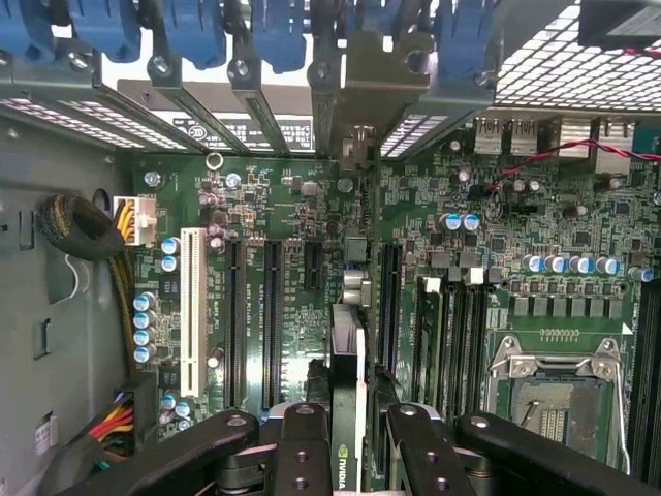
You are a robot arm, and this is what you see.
<question>How distant is the motherboard at (x=310, y=207) from the blue latches at (x=196, y=31)?
(A) 12.1 inches (B) 18.8 inches (C) 5.1 inches (D) 7.8 inches</question>
<answer>C</answer>
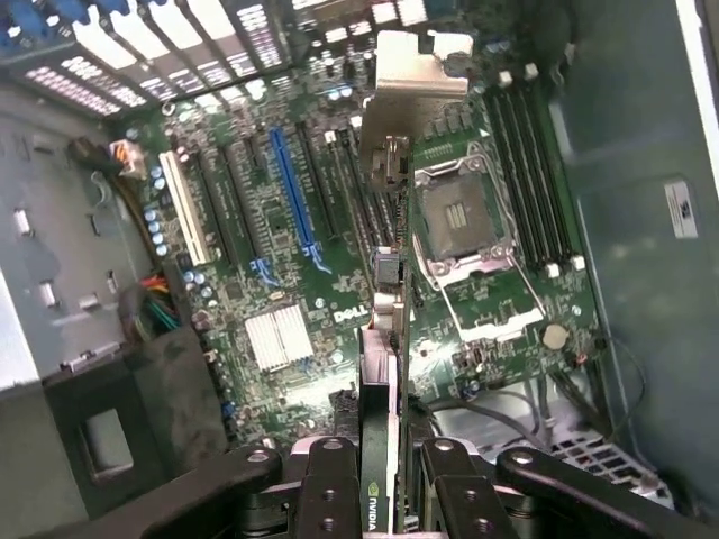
<question>How distant is the spot at (x=642, y=26) from the CPU socket at (x=462, y=213)?
(A) 6.2 inches (B) 4.1 inches</question>
<answer>A</answer>
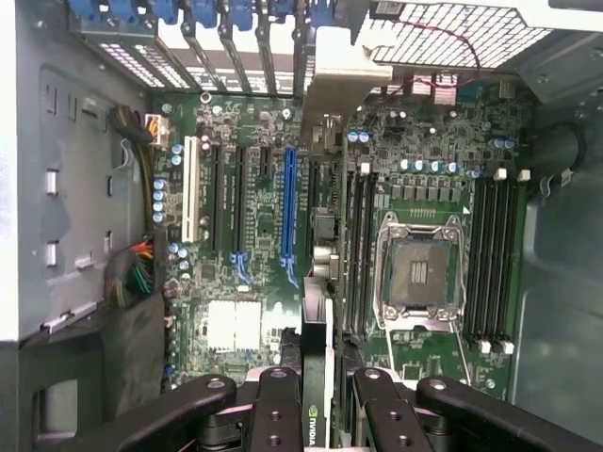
<question>How distant is the spot at (x=43, y=324) from the green motherboard at (x=203, y=283)?
(A) 1.1 inches (B) 1.9 inches (C) 3.2 inches (D) 5.5 inches</question>
<answer>D</answer>
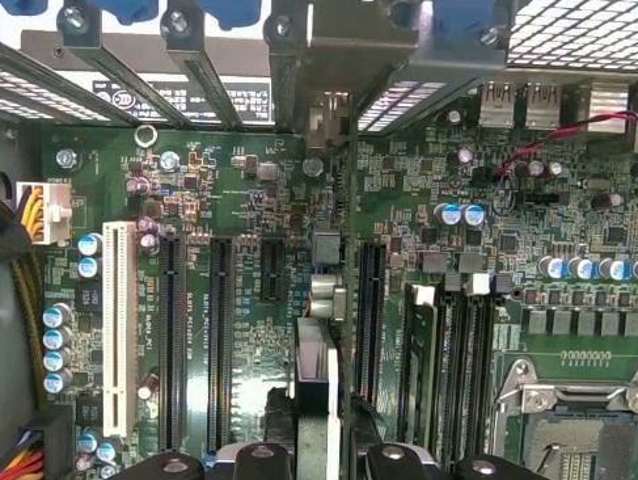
<question>How distant is the green motherboard at (x=269, y=207) from the gpu at (x=317, y=417)?
(A) 3.9 inches (B) 7.9 inches</question>
<answer>A</answer>
